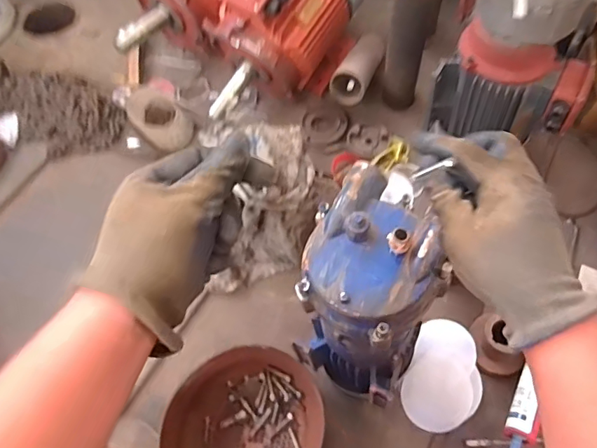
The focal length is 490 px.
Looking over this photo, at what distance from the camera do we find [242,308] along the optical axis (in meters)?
1.05

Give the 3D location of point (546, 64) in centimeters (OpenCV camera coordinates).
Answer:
(47.0, -30.2, 84.7)

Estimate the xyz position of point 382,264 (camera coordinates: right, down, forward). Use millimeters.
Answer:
(99, 46, 557)

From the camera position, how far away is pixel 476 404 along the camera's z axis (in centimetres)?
89.3

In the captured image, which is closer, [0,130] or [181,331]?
[181,331]

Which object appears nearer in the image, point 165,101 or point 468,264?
point 468,264

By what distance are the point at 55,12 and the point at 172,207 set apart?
139.8cm

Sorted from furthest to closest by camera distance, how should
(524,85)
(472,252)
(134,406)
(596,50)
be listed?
(596,50) → (134,406) → (524,85) → (472,252)

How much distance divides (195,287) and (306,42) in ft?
2.94

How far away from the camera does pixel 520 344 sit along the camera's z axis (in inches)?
12.21

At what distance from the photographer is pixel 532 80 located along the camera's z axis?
851 mm

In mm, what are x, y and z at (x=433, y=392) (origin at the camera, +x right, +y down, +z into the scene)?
(257, 314, 909)

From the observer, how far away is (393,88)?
1.21 meters

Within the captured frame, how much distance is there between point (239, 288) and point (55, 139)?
57.8 cm

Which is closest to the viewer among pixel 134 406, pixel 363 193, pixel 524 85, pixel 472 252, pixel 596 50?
pixel 472 252

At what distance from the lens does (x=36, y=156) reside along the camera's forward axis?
1.24 metres

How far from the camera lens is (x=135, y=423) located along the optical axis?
93.4 cm

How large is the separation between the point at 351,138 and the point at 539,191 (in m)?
0.88

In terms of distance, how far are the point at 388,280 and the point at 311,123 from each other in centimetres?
76.9

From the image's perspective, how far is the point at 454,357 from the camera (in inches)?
36.00

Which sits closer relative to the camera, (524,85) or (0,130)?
(524,85)

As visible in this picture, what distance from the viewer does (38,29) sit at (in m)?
1.50

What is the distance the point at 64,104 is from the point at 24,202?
245 millimetres
